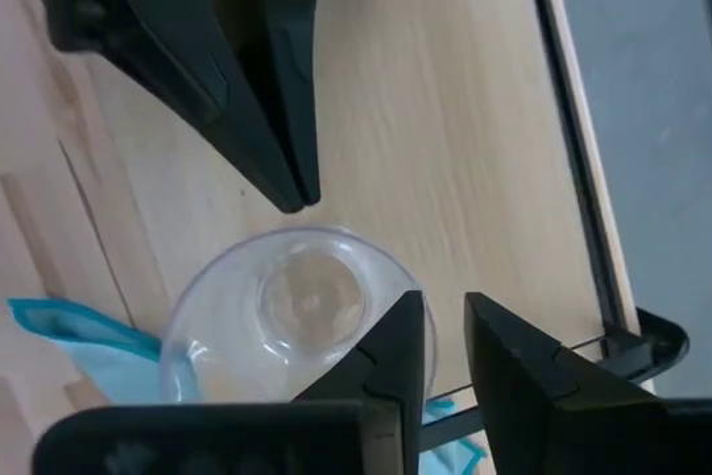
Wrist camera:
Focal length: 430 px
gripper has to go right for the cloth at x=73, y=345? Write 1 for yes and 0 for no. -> 0
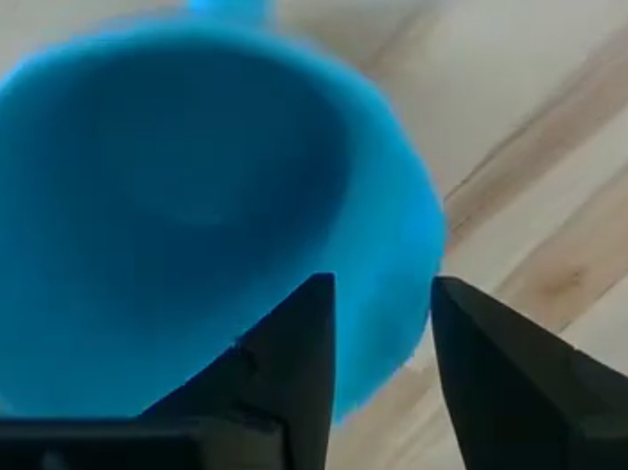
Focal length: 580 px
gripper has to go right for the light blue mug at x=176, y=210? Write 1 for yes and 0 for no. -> 0
